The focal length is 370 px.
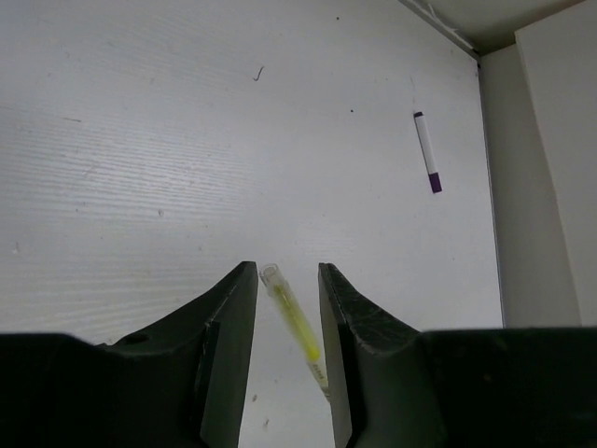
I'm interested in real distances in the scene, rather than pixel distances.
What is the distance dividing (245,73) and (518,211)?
62.9 cm

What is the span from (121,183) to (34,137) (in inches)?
2.20

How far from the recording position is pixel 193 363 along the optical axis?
6.6 cm

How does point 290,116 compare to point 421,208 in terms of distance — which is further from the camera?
point 421,208

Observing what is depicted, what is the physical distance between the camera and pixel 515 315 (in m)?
0.727

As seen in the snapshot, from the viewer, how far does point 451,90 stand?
63.2 cm

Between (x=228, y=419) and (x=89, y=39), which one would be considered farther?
(x=89, y=39)

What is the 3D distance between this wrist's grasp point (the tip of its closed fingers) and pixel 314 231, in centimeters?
22.8

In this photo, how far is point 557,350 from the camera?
1.29 inches

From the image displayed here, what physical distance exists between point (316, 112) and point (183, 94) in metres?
0.153

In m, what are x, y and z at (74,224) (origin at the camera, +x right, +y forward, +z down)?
(-0.146, 0.233, -0.003)

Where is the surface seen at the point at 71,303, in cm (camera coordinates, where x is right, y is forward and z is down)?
(-14.5, 22.8, 4.7)

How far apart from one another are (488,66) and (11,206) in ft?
2.785

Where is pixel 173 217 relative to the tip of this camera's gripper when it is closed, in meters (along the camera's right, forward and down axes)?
(-0.091, 0.128, -0.026)

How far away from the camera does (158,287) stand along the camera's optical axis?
0.265 metres

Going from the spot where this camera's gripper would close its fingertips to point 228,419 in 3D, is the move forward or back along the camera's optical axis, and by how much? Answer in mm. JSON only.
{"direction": "back", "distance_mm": 55}

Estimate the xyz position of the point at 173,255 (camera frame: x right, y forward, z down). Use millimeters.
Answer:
(-96, 274, 20)

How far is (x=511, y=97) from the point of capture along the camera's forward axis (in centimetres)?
72.7

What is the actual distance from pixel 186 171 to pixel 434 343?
28.0 cm

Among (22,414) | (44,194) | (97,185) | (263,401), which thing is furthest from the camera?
(263,401)

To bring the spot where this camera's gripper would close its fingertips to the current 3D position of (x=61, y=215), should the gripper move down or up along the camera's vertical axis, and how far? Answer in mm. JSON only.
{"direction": "up", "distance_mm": 25}

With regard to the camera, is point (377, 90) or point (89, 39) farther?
point (377, 90)

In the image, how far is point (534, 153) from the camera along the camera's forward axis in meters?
0.699

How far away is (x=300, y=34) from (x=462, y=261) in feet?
1.394

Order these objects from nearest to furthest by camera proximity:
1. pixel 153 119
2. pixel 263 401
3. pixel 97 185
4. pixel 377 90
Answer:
pixel 97 185 → pixel 153 119 → pixel 263 401 → pixel 377 90

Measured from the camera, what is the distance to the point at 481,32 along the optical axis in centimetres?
71.8

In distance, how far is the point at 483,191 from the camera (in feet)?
2.247
